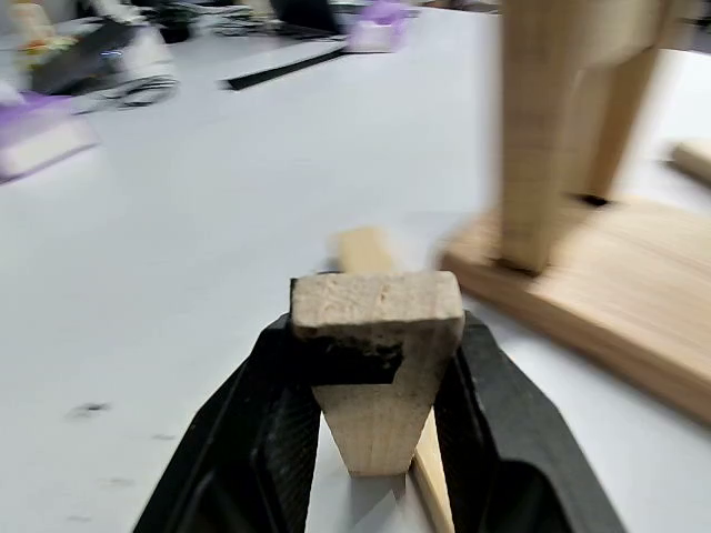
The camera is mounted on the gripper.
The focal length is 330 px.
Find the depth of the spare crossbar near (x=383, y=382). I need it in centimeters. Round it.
Around 7 cm
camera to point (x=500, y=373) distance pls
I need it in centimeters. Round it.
Around 6 cm
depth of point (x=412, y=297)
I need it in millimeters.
Around 63 mm
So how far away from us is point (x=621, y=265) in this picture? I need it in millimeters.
Around 196 mm
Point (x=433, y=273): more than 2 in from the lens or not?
Yep
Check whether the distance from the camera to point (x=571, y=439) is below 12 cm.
Yep
